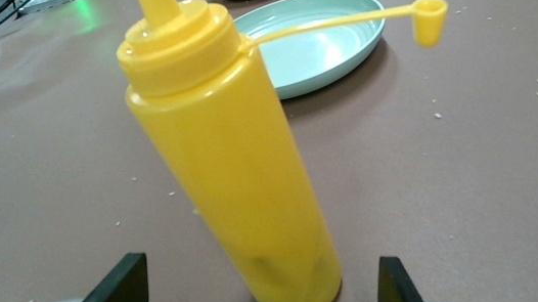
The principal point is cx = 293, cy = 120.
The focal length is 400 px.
how far away is the yellow squeeze bottle from the gripper's fingertips in x, y and z? use cm and camera axes x forward, y right, z up, measuring from the fingertips.
(-4.8, -1.6, 6.6)
